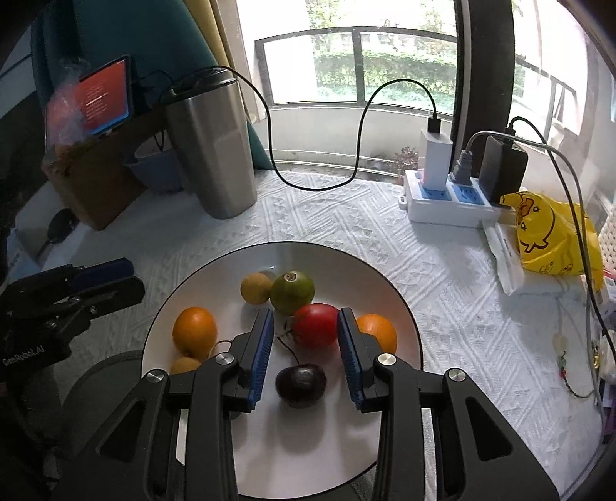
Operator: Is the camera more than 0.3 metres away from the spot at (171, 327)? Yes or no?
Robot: No.
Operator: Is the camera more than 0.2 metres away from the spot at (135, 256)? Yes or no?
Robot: Yes.
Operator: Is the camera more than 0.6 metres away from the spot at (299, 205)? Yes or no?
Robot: No.
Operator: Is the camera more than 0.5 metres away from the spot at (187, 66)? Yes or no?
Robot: No.
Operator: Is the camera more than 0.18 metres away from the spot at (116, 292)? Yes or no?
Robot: No.
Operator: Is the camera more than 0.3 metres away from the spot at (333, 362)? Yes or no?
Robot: No.
